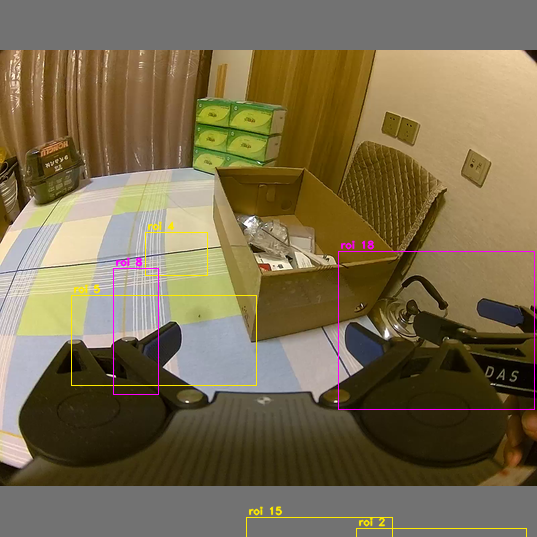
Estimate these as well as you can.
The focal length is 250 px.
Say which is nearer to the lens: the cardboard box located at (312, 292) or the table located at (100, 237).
the cardboard box
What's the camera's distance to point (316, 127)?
The camera is 804 mm from point (316, 127).
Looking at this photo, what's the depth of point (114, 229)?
Roughly 483 mm.
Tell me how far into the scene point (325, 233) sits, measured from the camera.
Looks like 518 mm.
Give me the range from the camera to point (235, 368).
About 312 mm.
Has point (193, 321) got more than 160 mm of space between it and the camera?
Yes
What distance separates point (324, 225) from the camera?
Looks like 518 mm.
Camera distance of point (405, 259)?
Roughly 746 mm.
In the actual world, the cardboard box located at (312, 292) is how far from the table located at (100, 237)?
Around 448 mm, point to point.
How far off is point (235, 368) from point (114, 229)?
I get 402 mm.
